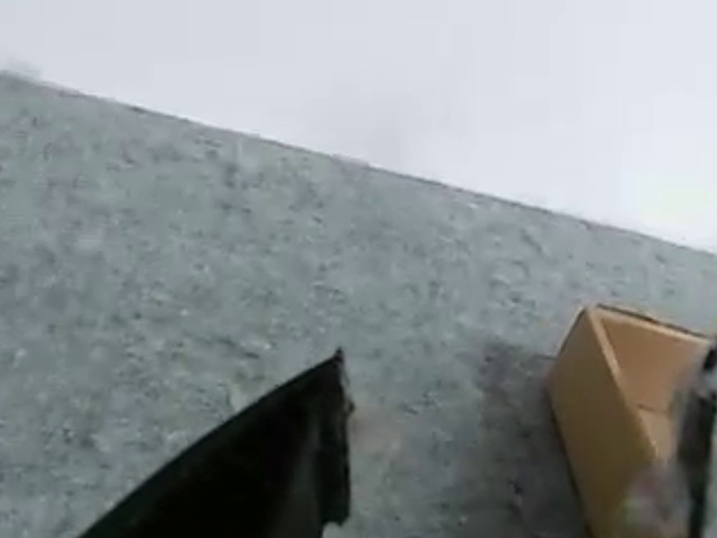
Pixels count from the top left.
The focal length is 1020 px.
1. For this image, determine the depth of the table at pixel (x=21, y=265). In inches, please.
13.5in
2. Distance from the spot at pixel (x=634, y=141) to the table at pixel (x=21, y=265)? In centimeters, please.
33.2cm
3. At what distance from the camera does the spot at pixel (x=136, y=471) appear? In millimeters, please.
290mm
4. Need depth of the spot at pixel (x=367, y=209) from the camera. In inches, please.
18.5in
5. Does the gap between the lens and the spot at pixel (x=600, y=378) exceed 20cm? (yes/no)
yes
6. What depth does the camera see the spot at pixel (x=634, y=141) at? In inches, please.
21.2in
